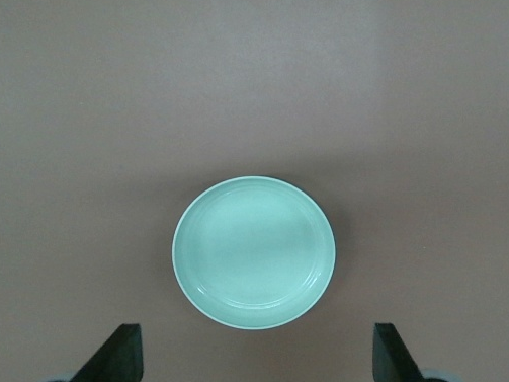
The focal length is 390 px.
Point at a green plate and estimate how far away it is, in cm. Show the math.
Position in the image: (254, 250)
Edges: (172, 252), (334, 252)
Size in the image = 334 − 172 = 162 px
Physical size ≈ 19.7 cm
Distance from the camera = focal length × physical size ÷ size in the image = 390 × 19.7 ÷ 162 = 47.4 cm
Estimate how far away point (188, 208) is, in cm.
45.8
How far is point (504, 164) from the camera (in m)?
0.495
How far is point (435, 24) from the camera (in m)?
0.458
